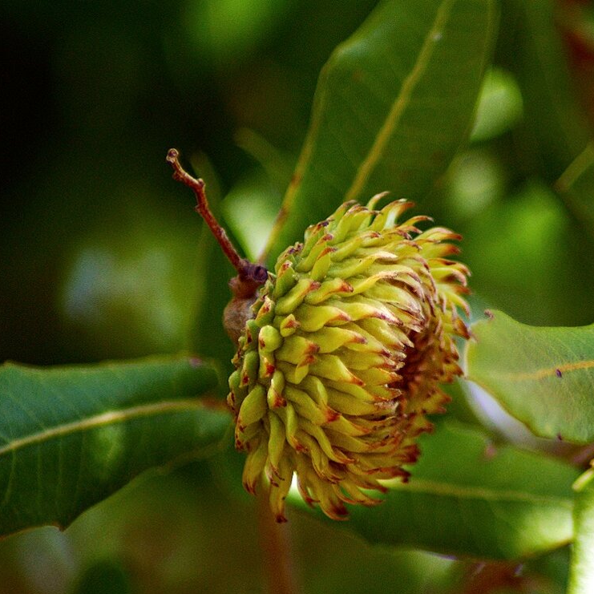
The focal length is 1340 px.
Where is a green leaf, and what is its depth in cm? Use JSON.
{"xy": [76, 434], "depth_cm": 12.7}
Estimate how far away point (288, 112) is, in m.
0.188
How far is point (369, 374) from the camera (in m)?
0.120
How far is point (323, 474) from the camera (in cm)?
12.1
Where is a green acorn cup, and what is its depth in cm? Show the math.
Location: (345, 355)
Opposite edges: (281, 519), (405, 203)
Apparent size = √((405 − 281)² + (519 − 203)²) = 339 px
Actual size ≈ 3.1 cm
Distance = focal length × actual size ÷ apparent size = 1340 × 3.1 ÷ 339 = 12.3 cm
